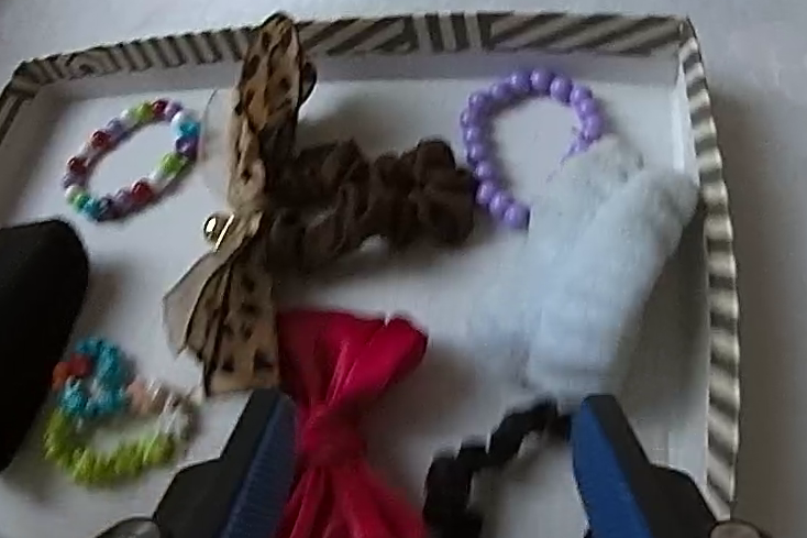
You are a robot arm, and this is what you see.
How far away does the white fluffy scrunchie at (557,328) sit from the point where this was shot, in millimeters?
179 mm
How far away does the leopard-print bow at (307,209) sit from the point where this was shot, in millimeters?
248 mm
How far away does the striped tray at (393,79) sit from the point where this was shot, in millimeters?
284 mm
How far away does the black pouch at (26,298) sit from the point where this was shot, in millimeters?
229 mm
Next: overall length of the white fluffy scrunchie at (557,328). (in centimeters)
7.6 cm
